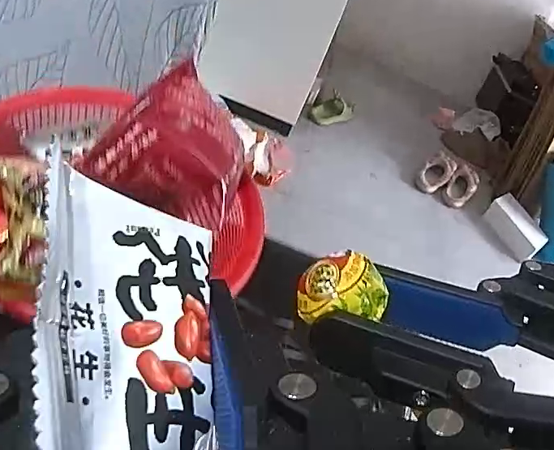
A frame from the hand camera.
The distance between the camera and pixel (516,100) comes out to 7.4 feet.
From where the picture was taken, pixel (28,229) is about 0.6 feet away.
Checking pixel (484,199) against pixel (231,98), the farther from the camera turns out to be pixel (484,199).
The camera is separated from pixel (358,241) by 5.1 feet.
Pixel (440,307) has a depth from the camera of 0.5 feet.
Measured from the camera, pixel (392,171) is 6.2 feet away.
